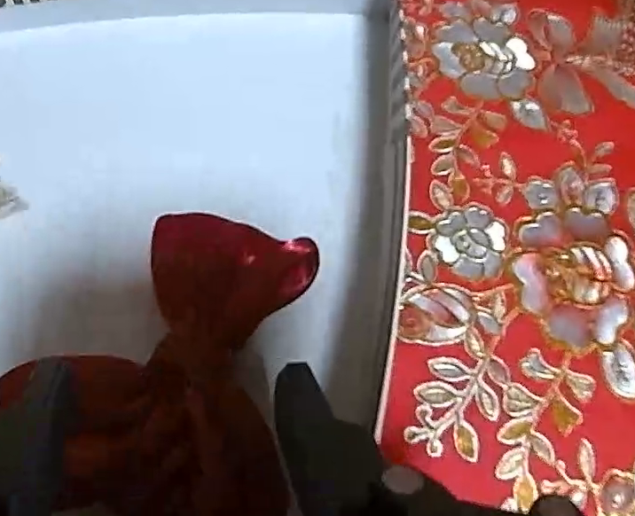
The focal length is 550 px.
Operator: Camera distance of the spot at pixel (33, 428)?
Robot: 8.0 cm.
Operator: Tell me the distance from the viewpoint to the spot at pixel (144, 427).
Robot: Roughly 12.9 cm.
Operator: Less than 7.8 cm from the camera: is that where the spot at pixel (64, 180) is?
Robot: No
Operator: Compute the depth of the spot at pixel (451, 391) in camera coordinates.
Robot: It's about 15.1 cm away.
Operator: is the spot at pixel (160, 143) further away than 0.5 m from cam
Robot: No
